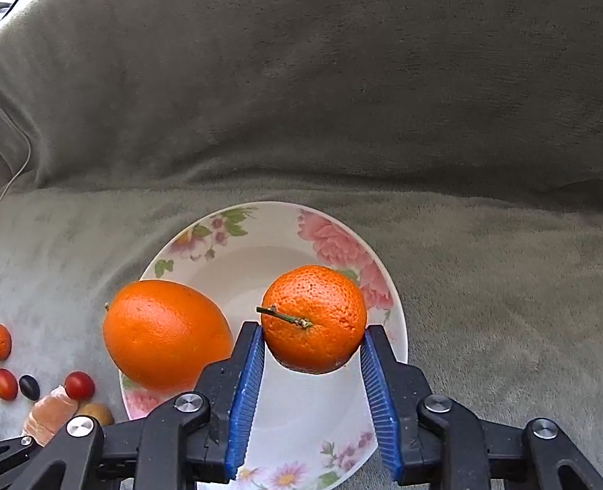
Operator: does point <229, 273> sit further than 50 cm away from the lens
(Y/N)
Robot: N
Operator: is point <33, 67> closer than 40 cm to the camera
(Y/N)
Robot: Y
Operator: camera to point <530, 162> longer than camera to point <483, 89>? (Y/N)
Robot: Y
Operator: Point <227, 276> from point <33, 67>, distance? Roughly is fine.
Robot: ~23 cm
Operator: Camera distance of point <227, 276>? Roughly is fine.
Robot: ~23 cm
